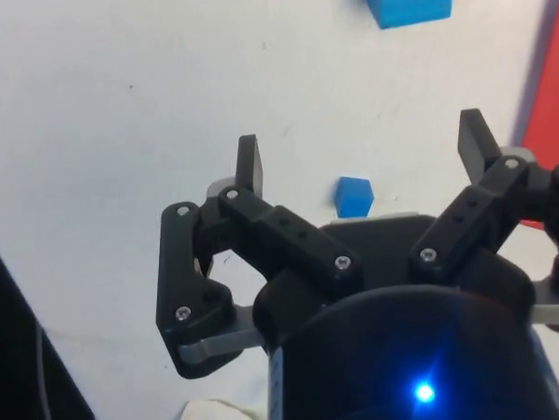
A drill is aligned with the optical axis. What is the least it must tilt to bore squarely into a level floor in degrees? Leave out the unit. 42
